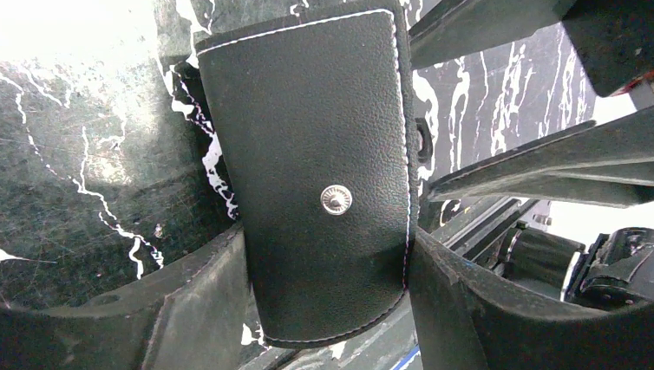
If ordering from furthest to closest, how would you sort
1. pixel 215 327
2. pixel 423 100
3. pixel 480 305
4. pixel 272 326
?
pixel 423 100
pixel 272 326
pixel 215 327
pixel 480 305

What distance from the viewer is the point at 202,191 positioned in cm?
14.8

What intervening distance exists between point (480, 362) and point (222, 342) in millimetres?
69

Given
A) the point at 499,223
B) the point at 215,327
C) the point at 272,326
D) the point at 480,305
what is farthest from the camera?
the point at 499,223

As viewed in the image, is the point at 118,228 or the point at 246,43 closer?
the point at 246,43

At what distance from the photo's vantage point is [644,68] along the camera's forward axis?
0.133 metres

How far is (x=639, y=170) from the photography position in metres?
0.113

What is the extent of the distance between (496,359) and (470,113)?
23.6cm

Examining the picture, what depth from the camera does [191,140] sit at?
141 mm

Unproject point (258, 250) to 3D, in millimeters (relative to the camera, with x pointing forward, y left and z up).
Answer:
(122, 22, -21)

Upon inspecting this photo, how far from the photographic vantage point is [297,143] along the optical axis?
0.349 ft

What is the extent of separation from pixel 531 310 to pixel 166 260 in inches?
4.98

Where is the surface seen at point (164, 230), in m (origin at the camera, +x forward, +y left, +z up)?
(0.141, 0.061, -0.017)

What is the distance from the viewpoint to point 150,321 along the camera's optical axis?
6.5 cm

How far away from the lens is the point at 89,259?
12.7 cm

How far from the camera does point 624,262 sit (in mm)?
296

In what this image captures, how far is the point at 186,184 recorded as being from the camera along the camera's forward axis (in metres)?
0.143

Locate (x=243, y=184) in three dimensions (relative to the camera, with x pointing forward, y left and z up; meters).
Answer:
(0.116, 0.026, 0.000)

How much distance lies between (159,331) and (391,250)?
0.234 feet

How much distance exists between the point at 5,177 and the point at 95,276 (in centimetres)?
4.2

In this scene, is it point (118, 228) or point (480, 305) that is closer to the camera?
point (480, 305)

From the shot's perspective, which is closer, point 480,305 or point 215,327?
point 480,305

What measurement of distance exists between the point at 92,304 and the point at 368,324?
0.084m
